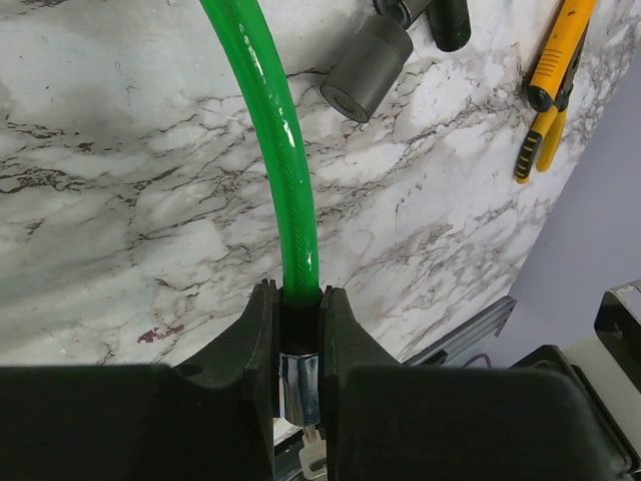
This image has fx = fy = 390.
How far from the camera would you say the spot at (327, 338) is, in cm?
9.2 centimetres
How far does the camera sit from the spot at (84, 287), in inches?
6.8 inches
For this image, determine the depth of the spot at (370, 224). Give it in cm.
29.2 centimetres
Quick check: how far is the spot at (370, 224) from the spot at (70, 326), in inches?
7.7 inches
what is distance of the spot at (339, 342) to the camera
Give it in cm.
8.9 centimetres
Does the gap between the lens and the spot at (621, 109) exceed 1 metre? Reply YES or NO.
NO
